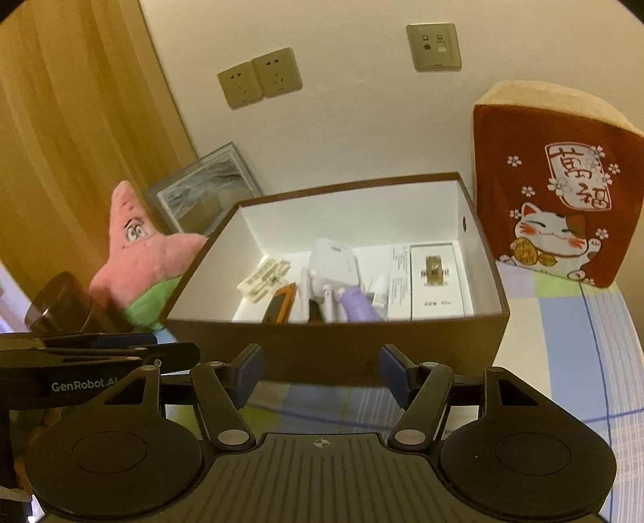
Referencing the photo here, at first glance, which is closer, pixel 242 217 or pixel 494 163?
pixel 494 163

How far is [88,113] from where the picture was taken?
1.147 ft

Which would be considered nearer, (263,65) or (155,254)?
(155,254)

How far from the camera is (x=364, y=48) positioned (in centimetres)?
40.6

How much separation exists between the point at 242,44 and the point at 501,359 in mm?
662

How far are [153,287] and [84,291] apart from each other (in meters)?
0.11

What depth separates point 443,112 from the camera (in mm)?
448

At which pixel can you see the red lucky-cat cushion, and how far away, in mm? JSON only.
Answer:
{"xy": [560, 201], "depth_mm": 263}

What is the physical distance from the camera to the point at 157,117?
50.8cm

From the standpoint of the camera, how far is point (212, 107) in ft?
1.79

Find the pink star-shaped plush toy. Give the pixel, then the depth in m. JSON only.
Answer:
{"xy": [137, 257], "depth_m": 0.395}

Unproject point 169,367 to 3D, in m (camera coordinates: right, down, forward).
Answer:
(-0.094, 0.055, 0.163)

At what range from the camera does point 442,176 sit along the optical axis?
36.4 cm

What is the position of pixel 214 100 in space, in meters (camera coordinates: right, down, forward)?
(-0.229, -0.380, 0.536)

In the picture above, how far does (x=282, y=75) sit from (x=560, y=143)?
0.48 meters

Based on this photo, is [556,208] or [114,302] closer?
[556,208]

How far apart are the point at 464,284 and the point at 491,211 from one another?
104 millimetres

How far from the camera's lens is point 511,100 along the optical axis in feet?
0.79

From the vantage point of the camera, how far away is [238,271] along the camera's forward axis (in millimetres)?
455
